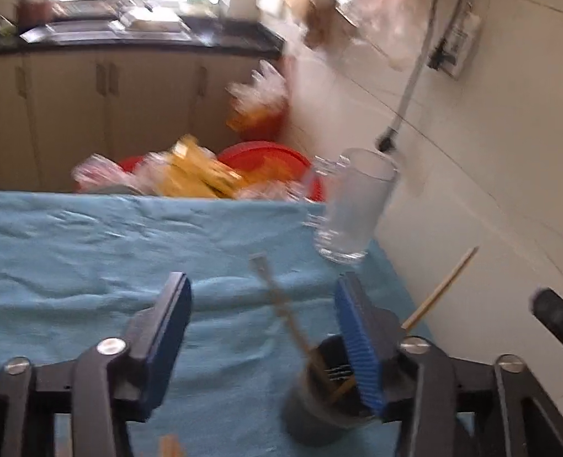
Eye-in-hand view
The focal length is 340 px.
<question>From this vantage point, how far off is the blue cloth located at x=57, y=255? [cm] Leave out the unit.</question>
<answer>37.4</answer>
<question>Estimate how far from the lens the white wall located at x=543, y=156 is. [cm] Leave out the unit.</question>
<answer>35.0</answer>
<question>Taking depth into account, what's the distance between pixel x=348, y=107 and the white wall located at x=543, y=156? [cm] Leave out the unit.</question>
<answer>56.0</answer>
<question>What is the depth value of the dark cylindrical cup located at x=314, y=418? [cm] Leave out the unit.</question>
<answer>23.8</answer>
